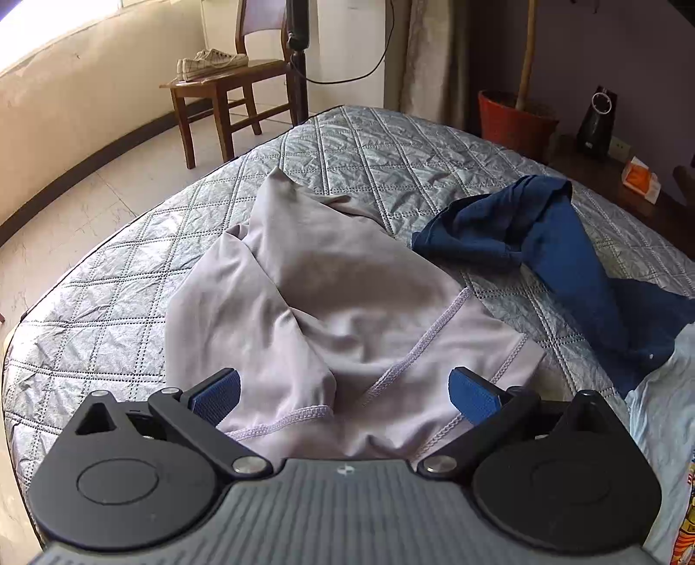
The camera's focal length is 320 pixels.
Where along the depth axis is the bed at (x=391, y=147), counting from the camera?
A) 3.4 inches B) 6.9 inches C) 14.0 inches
C)

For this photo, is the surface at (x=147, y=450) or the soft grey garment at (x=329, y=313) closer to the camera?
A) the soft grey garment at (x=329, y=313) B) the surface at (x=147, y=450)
B)

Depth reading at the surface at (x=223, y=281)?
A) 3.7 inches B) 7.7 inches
B)

